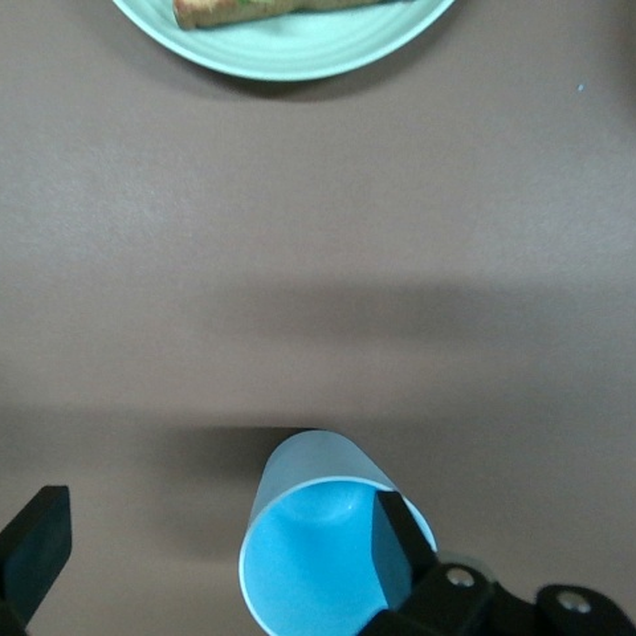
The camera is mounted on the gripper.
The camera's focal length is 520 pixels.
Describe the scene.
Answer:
A light blue cup sits near the bottom of the view, with one dark gripper finger reaching into it and another off to the left. At the top, a pale green plate holding a piece of bread-like food is partly in view. Both rest on a plain grey-brown surface with soft shadows.
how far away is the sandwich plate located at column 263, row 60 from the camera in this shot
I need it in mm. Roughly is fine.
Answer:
240 millimetres
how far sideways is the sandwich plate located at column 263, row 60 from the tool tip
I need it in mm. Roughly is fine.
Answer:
right: 14 millimetres
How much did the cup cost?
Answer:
Can't tell from the photo.
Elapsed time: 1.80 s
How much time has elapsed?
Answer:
The elapsed time is 1.80 s.
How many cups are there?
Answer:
There is one cup.
